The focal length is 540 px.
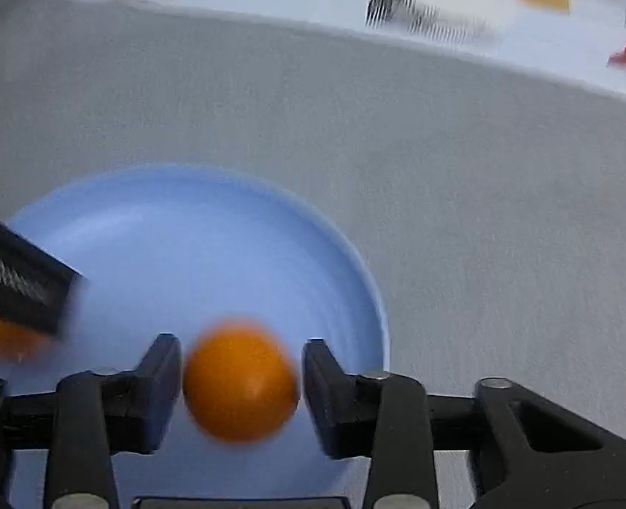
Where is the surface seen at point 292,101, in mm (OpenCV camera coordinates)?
(-12, -101, 355)

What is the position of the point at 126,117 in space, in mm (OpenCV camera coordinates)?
(-120, -89, 332)

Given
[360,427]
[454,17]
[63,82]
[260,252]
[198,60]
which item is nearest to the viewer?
[360,427]

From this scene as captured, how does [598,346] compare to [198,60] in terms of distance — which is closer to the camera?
[598,346]

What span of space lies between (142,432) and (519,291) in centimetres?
21.8

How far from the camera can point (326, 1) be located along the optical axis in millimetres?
455

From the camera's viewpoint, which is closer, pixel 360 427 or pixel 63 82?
pixel 360 427

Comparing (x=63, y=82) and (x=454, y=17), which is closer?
(x=63, y=82)

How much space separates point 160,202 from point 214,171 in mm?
31

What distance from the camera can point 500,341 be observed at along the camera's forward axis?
0.244m

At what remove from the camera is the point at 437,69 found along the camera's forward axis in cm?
39.4

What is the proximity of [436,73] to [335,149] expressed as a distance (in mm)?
126

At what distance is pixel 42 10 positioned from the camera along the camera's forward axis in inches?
15.48

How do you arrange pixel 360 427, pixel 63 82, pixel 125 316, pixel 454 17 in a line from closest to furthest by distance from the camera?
1. pixel 360 427
2. pixel 125 316
3. pixel 63 82
4. pixel 454 17

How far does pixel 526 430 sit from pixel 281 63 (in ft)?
1.149

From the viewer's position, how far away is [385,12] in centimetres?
44.9

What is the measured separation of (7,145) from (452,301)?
281 mm

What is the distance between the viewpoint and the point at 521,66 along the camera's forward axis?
0.406m

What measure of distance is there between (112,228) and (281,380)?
0.166 meters

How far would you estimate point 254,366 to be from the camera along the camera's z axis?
0.122 m

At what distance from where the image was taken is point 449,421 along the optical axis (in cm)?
9.4

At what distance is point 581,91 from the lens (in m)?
0.391

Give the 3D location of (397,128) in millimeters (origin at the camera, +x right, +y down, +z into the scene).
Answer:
(55, -80, 343)
